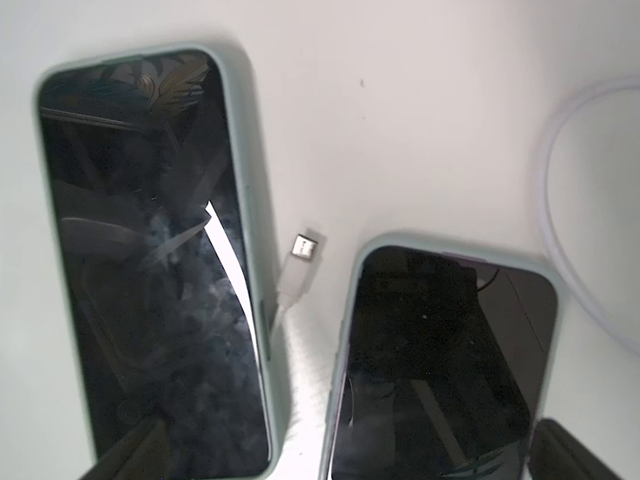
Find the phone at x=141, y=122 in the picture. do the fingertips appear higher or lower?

lower

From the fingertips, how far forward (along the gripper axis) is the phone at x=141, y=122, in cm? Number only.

7.3

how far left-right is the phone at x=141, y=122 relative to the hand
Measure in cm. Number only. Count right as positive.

-7.3

